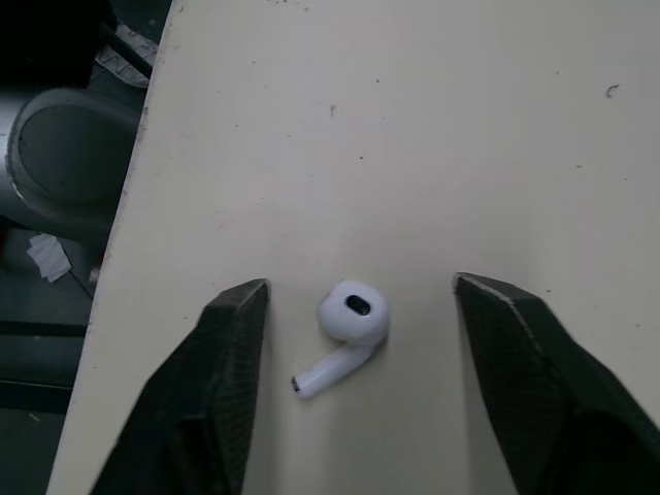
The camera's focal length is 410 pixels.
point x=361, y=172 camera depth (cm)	11
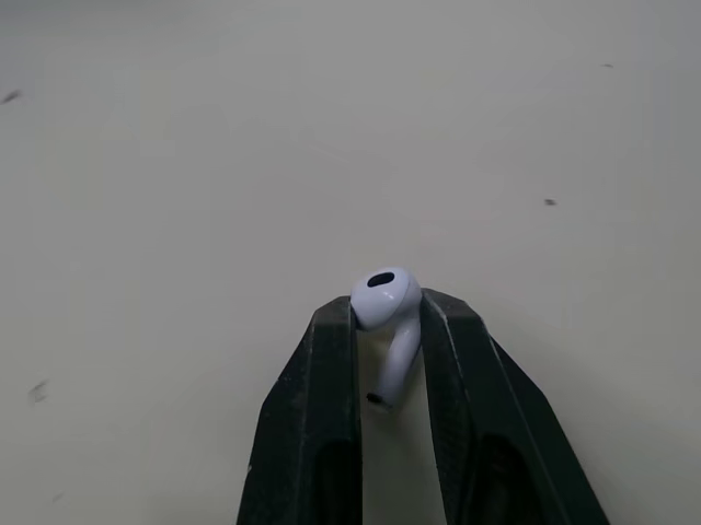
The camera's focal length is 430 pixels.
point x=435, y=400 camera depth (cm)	8
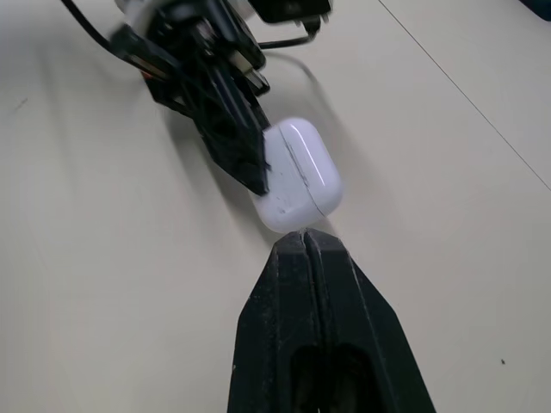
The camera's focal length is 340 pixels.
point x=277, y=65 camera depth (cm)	28
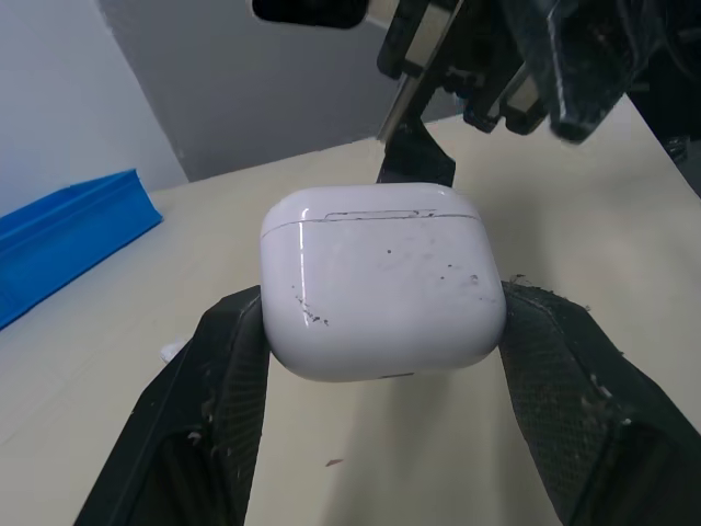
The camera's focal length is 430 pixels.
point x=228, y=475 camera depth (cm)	6
